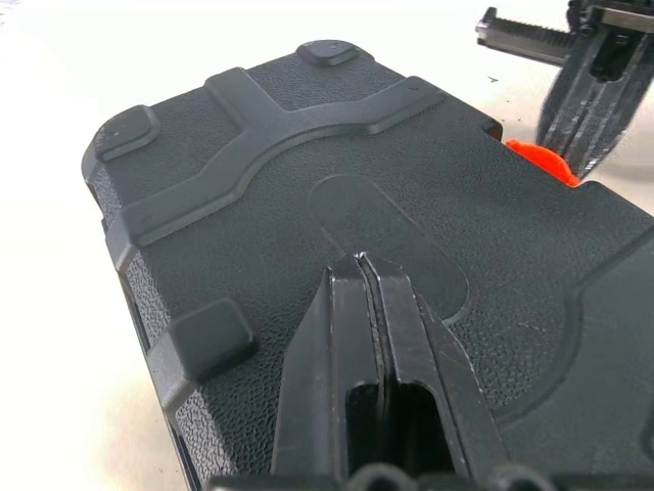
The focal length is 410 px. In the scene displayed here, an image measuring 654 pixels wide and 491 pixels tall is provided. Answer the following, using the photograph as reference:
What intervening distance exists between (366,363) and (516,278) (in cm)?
6.9

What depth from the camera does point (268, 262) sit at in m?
0.118

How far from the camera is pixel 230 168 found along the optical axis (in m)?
0.139

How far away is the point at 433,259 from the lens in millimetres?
117

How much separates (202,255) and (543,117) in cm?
12.8

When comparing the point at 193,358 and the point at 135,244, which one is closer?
the point at 193,358

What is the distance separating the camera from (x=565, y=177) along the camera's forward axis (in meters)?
0.130

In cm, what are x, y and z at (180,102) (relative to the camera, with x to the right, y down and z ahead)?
(-6.1, -6.0, 16.7)

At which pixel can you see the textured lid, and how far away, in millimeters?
(307,132), 147 millimeters

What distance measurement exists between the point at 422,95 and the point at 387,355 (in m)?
0.123

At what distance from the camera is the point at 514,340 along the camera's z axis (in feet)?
0.331

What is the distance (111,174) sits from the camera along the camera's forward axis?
145 mm

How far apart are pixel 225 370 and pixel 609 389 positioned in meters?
0.091

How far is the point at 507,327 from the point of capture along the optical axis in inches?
4.04

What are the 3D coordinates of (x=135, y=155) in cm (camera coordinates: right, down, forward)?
(-7.1, -3.4, 14.9)

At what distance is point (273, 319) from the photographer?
106 mm

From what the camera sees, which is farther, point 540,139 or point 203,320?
point 540,139
